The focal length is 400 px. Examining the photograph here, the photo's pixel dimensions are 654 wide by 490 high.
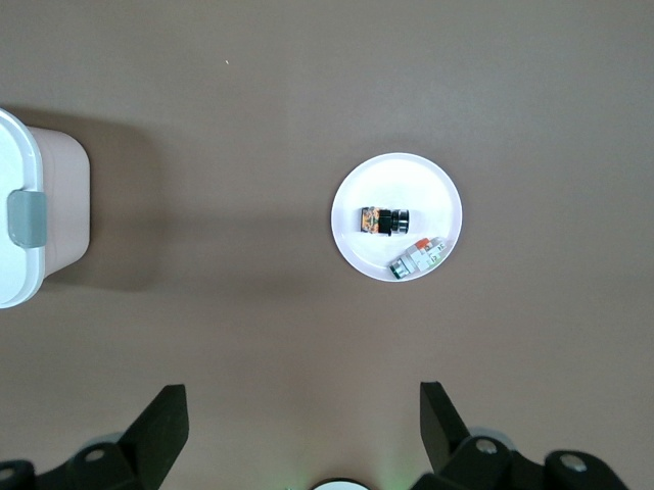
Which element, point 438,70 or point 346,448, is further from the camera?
point 346,448

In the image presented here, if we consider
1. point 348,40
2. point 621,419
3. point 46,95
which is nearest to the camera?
point 348,40

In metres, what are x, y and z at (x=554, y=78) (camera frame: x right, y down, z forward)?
(0.302, -0.227, 0.527)

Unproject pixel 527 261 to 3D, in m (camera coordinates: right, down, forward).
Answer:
(0.293, 0.023, 0.582)

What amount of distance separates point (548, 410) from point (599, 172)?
0.380m

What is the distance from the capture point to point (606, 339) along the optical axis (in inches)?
23.68

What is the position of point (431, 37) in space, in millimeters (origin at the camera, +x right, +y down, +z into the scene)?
(136, -280, 524)

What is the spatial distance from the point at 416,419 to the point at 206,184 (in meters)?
0.500

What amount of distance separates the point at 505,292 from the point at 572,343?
0.452 ft

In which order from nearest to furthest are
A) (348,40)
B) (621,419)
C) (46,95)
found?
1. (348,40)
2. (46,95)
3. (621,419)

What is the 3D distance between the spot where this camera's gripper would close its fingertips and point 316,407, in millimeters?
531

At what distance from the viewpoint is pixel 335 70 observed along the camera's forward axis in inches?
21.22

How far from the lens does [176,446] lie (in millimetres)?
139

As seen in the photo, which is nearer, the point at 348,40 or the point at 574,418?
the point at 348,40

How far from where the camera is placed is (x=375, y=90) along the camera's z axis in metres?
0.542

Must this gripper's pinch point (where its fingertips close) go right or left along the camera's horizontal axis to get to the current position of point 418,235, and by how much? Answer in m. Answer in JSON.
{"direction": "right", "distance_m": 0.140}

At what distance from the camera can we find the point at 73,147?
1.774ft

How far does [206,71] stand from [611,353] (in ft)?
2.410

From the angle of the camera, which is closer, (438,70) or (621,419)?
(438,70)

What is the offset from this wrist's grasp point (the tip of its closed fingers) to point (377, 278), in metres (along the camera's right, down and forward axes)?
(0.082, -0.013, 0.421)

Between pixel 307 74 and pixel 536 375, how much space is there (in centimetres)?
57.4

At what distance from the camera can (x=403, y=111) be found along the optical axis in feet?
1.791

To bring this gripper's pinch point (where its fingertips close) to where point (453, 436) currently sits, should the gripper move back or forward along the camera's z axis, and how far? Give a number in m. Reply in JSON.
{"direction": "back", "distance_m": 0.050}

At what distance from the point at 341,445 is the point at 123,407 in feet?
1.245

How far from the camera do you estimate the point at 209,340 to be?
63.6 cm

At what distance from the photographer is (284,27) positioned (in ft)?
1.740

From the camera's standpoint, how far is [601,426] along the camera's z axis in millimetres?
633
